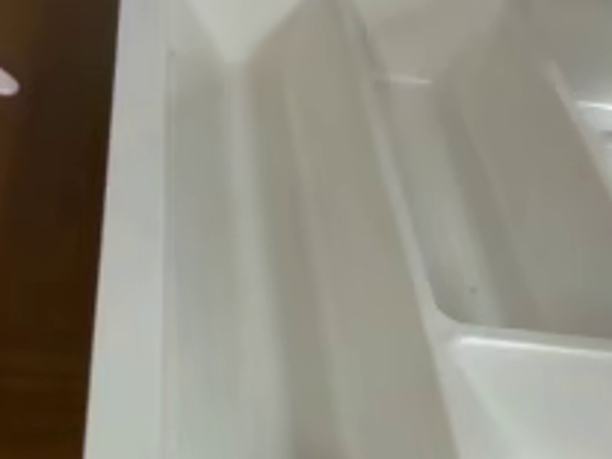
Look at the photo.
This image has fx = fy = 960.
[INFO] depth reading for point (208, 152): 38.9 centimeters
[INFO] depth at point (285, 318): 33.5 centimeters
[INFO] d(point (60, 279), point (208, 152)): 9.6 centimeters
[INFO] measured depth of point (60, 279): 31.7 centimeters
